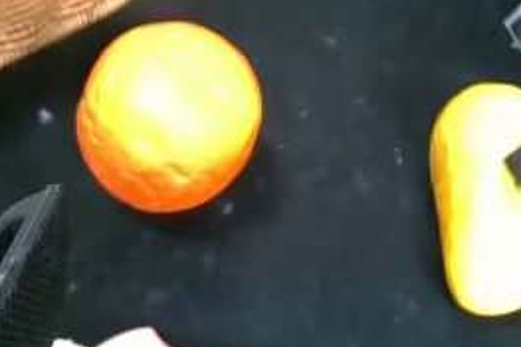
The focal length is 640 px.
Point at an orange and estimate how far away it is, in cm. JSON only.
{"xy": [173, 100], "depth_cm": 23.1}
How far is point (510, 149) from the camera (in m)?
0.305
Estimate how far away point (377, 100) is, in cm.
34.7
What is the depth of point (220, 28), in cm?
33.1
